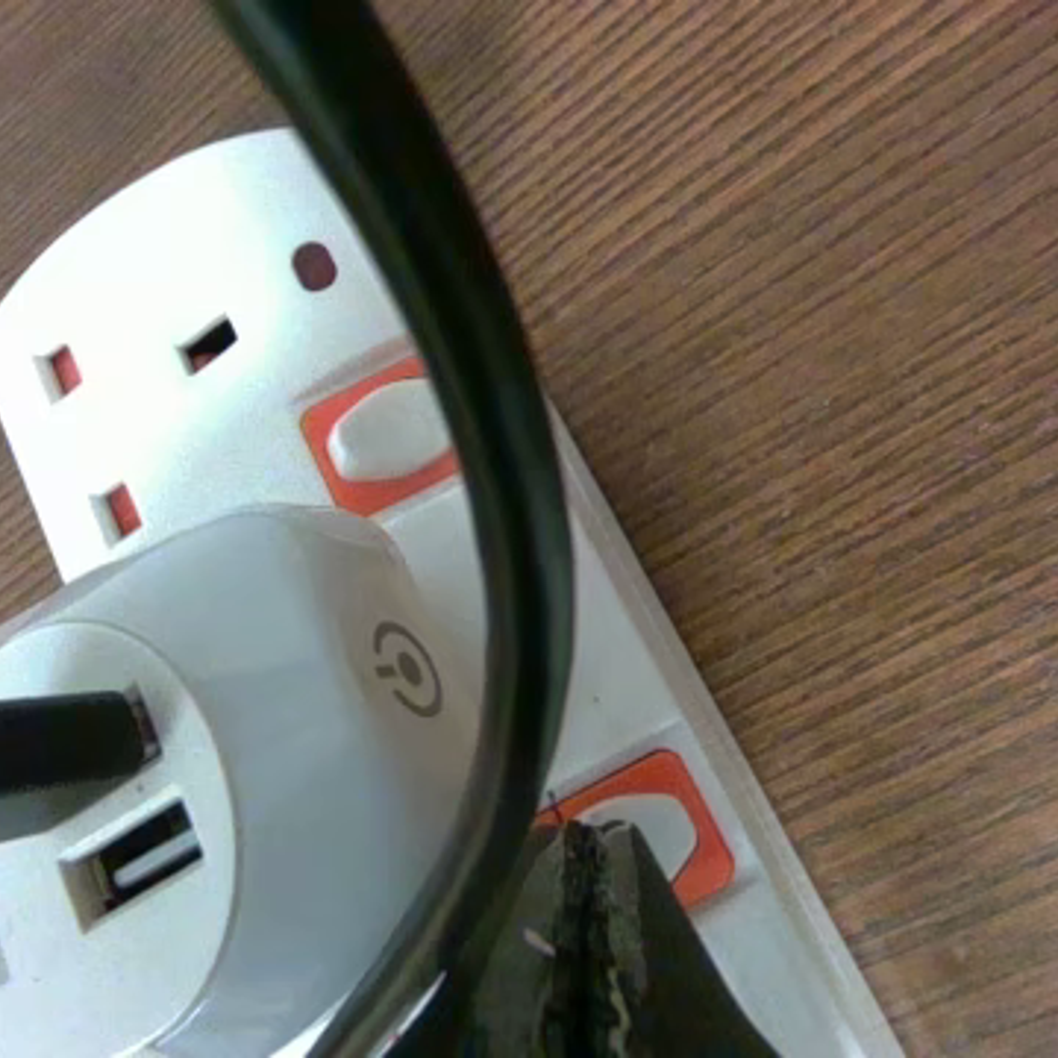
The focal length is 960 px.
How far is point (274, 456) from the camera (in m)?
0.115
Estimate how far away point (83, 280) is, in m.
0.128
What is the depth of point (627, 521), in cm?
12.7
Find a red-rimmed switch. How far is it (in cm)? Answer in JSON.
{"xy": [374, 430], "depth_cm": 11.2}
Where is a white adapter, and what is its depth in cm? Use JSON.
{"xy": [166, 927], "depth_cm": 7.6}
